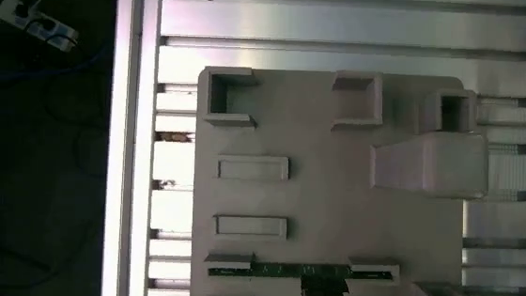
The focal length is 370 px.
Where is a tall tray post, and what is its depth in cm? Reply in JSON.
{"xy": [427, 164], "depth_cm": 16.4}
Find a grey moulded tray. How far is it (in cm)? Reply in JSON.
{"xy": [329, 201], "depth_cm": 29.7}
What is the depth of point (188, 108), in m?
0.306
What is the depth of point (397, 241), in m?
0.299
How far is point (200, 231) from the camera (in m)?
0.294
